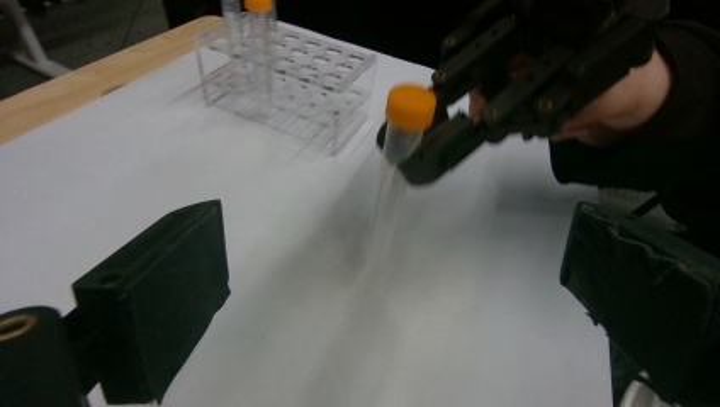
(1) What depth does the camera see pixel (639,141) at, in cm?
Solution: 22.4 cm
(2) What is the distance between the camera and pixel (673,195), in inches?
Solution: 13.3 in
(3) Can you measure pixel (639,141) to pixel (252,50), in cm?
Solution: 30.8 cm
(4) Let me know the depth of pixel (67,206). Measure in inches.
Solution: 10.9 in
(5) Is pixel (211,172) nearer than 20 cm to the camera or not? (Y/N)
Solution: N
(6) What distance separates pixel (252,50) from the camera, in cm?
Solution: 33.4 cm
